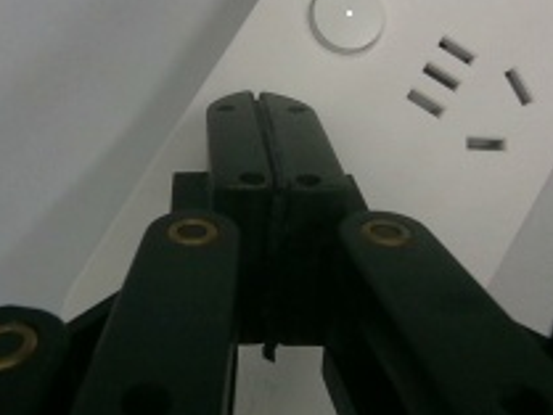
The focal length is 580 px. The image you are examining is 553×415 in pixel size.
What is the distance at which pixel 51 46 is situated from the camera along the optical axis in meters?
0.136

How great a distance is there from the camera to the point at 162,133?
0.138 meters

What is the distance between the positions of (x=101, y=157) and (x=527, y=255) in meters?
0.108

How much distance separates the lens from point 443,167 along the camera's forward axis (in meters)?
0.116

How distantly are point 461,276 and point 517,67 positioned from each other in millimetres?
67

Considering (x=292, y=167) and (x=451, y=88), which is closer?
(x=292, y=167)

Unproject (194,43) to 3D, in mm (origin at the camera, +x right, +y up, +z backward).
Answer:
(-21, 41, -141)

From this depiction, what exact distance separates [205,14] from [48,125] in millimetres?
48

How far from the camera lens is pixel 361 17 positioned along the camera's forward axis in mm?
114

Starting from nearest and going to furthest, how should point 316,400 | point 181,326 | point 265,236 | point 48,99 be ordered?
point 181,326 < point 265,236 < point 316,400 < point 48,99

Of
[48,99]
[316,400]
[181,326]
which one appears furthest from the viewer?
[48,99]

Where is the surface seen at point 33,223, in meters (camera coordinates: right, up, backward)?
(-0.058, -0.004, -0.133)

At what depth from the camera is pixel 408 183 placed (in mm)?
114

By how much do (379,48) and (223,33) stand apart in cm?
4.5

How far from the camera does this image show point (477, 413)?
5.2 cm

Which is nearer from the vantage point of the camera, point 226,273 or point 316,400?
point 226,273

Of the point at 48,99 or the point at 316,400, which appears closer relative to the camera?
the point at 316,400

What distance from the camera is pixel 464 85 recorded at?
0.385ft

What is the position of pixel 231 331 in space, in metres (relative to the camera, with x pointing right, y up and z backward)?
(-0.005, -0.013, -0.062)

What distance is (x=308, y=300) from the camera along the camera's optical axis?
0.084 meters

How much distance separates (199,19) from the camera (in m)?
0.141

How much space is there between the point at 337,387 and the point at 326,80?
59 mm

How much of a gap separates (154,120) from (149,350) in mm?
91
